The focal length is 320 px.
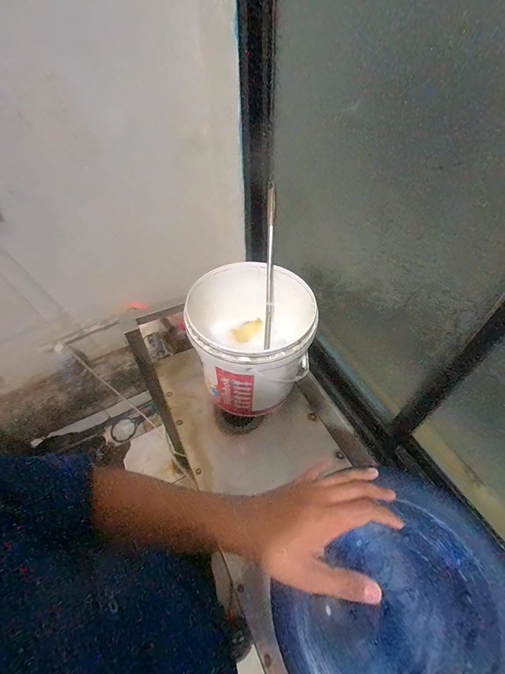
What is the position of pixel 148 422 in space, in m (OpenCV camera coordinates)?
(-0.513, 0.420, 1.562)

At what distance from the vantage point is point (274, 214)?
0.779m

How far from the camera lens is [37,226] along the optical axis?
2.961 feet

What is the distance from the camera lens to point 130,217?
0.961 m

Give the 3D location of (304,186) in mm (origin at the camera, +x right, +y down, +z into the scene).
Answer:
(117, -340, 716)

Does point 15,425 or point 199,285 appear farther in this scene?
point 15,425

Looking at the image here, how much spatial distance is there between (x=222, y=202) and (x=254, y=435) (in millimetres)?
743

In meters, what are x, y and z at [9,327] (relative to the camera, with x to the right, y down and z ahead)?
(-0.822, -0.034, 1.073)

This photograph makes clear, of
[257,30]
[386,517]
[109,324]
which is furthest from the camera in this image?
[109,324]

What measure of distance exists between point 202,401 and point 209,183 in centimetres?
66.9

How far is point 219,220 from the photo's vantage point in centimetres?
109.5

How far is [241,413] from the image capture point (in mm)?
849

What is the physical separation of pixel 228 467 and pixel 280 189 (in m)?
0.707

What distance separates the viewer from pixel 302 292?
806 mm

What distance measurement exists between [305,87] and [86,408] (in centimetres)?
143.6

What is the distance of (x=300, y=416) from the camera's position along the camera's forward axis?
882mm

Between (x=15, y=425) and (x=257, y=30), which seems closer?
(x=257, y=30)

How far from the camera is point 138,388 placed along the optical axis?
152.3 cm

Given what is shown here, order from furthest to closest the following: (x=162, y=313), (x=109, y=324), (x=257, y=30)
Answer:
(x=109, y=324)
(x=162, y=313)
(x=257, y=30)

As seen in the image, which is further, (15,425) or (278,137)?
(15,425)

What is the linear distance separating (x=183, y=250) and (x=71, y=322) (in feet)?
1.627

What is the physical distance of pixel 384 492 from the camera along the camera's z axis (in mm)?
367

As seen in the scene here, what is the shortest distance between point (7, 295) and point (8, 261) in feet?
0.428
